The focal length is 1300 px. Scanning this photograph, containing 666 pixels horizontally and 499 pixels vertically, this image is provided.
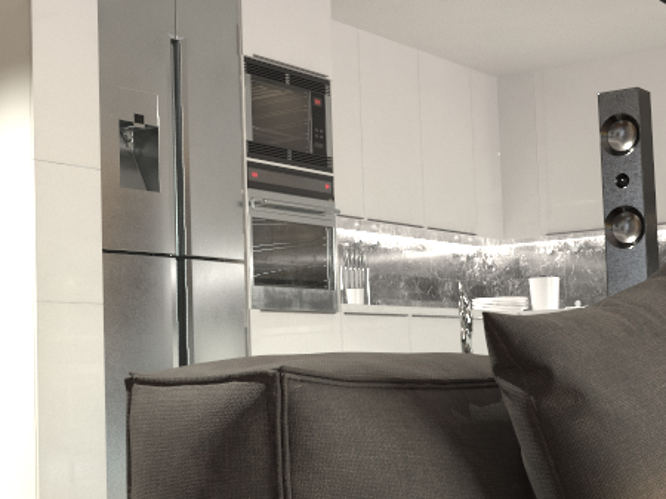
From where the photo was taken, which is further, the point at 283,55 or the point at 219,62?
the point at 283,55

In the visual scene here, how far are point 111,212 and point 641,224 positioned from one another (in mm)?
2637

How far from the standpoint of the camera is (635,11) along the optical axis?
680 centimetres

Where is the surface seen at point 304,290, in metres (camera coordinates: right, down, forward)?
(-0.13, 0.19, 5.95)

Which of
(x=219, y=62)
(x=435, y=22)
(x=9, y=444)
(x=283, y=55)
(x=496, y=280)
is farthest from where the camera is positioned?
(x=496, y=280)

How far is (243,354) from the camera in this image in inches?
219

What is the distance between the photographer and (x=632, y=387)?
136cm

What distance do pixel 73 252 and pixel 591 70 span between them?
414 cm

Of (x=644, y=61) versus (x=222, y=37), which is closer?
(x=222, y=37)

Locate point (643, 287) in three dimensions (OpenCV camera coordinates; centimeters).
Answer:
(38, 5, 159)

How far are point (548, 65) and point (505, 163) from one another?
0.66 m

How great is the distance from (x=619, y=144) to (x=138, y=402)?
171 centimetres

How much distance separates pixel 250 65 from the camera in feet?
18.9

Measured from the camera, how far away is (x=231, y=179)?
5.59m

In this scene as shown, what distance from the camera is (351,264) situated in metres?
6.97

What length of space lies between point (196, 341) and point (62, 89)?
116 cm

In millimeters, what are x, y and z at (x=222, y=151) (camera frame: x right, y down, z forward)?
(-469, -415, 5551)

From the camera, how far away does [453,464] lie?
137 centimetres

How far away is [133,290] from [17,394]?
63 cm

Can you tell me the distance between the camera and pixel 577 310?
57.1 inches

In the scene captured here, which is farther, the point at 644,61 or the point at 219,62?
the point at 644,61

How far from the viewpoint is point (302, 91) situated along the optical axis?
6087 mm

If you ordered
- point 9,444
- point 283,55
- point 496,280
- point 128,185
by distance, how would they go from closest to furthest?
1. point 9,444
2. point 128,185
3. point 283,55
4. point 496,280
